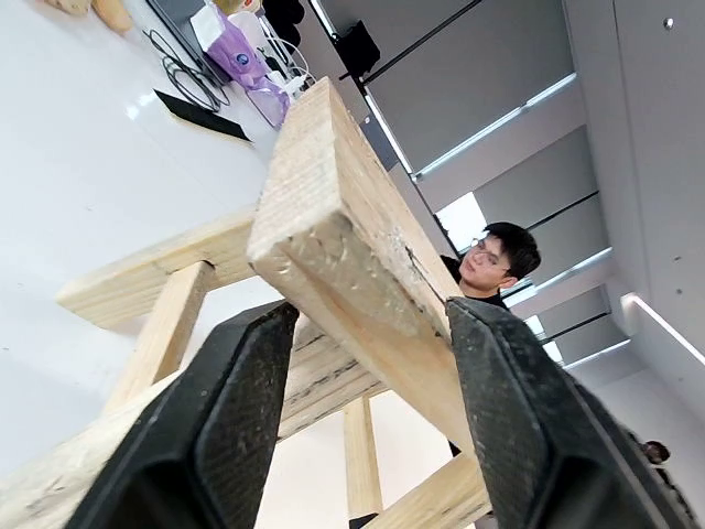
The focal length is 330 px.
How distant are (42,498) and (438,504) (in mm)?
145

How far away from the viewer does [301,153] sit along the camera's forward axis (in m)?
0.104

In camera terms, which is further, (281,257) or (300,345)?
(300,345)

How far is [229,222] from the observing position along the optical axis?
171 millimetres

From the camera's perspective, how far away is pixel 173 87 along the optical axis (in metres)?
0.504

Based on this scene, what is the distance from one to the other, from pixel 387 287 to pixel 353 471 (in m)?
0.156

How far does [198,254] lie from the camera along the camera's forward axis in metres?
0.177

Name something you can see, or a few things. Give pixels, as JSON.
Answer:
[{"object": "bright window", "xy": [468, 215]}]

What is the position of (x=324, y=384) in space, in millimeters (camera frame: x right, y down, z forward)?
(-13, 32, 110)

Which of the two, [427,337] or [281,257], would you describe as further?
[427,337]

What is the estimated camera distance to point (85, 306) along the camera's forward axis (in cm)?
21.4

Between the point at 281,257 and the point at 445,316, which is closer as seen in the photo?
the point at 281,257

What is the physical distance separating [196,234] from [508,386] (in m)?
0.169

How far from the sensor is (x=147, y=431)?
0.056 m

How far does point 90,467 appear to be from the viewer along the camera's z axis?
0.342 feet

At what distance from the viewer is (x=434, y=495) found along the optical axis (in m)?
0.149

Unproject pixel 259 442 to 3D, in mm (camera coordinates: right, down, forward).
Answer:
(-23, 34, 73)
